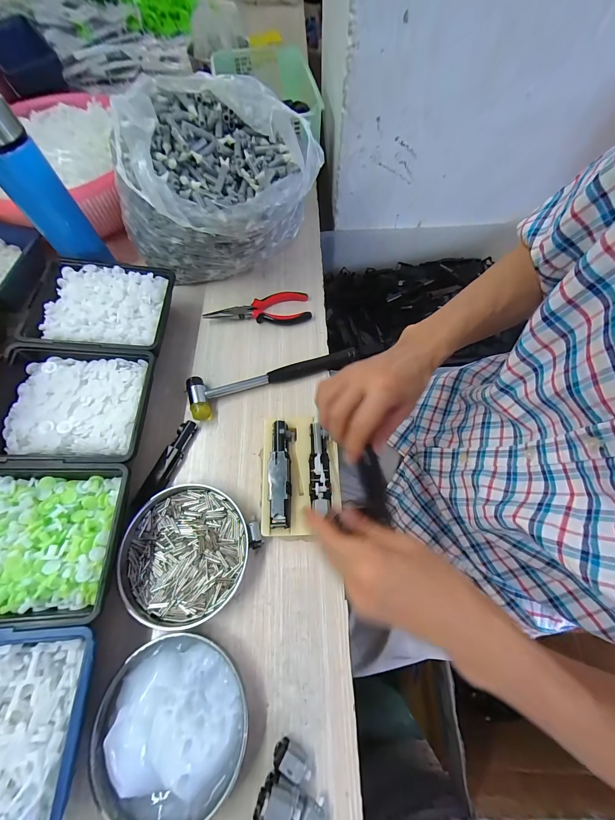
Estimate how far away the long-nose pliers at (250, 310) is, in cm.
46.6
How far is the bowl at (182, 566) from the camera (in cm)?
32.5
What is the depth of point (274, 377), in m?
0.400
